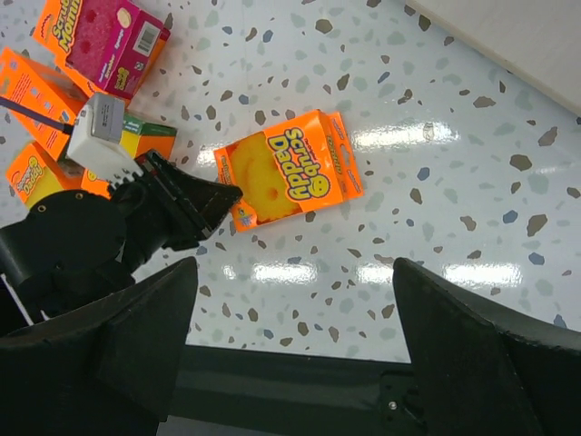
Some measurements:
How far must I push the gripper forward so the fingertips line up with the orange sponge pack located at (295, 167)?
21.7 cm.
